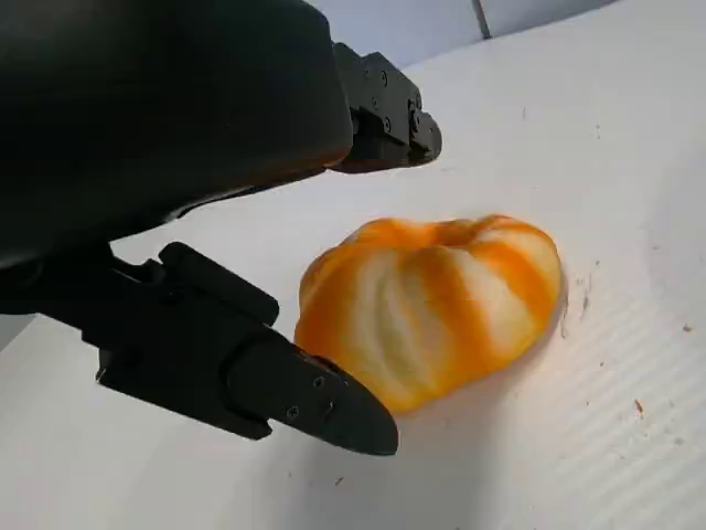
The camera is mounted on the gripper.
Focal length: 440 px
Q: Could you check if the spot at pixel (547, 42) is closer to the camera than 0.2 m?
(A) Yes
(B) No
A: B
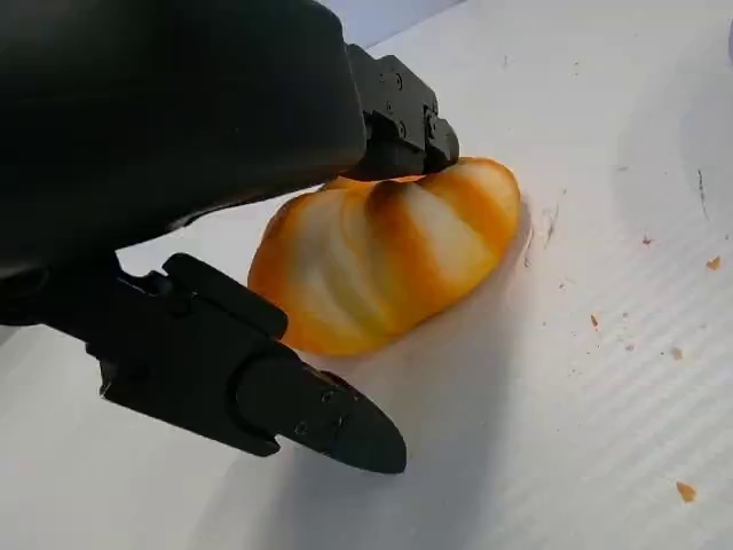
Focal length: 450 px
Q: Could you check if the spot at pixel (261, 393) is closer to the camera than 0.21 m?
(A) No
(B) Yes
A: B
